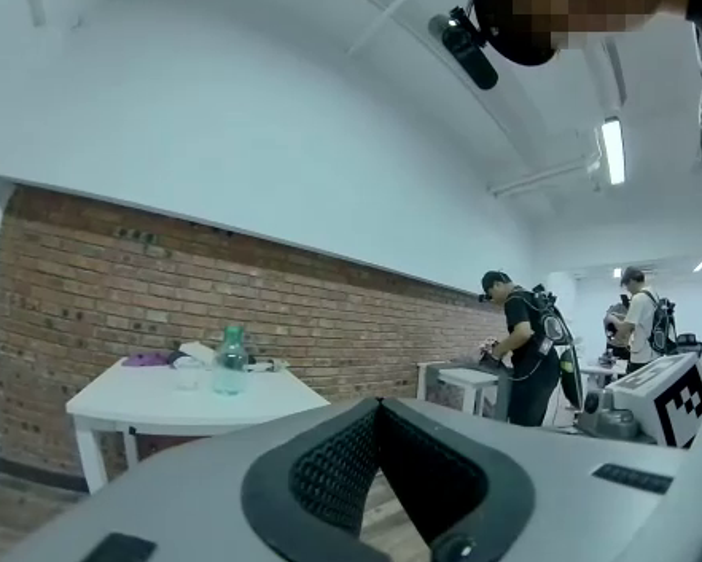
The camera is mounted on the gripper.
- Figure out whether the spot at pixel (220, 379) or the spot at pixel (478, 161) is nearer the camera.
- Between the spot at pixel (478, 161) and the spot at pixel (220, 379), the lens is nearest to the spot at pixel (220, 379).
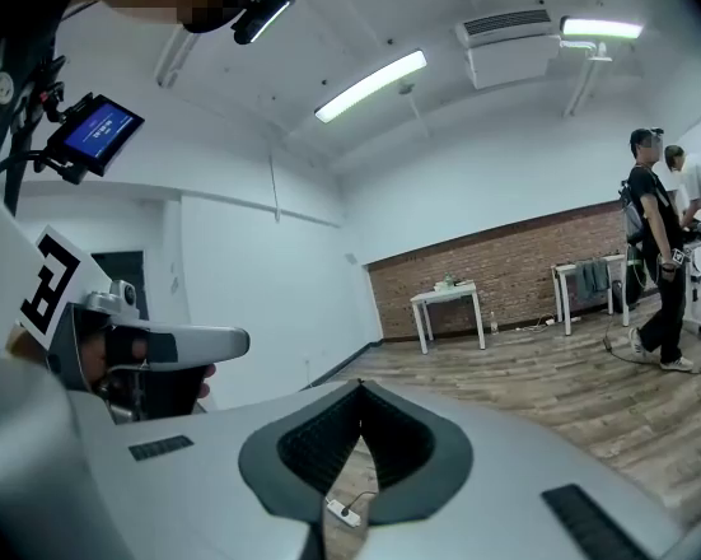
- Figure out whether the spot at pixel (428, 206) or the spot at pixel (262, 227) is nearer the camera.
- Between the spot at pixel (262, 227) and the spot at pixel (428, 206), the lens is nearest to the spot at pixel (262, 227).
